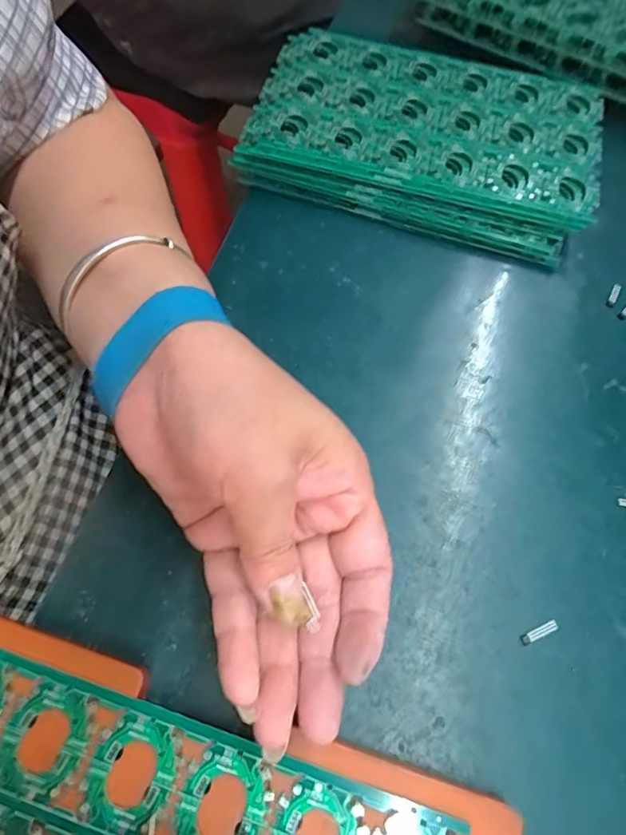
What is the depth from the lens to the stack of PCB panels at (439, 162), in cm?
33.1
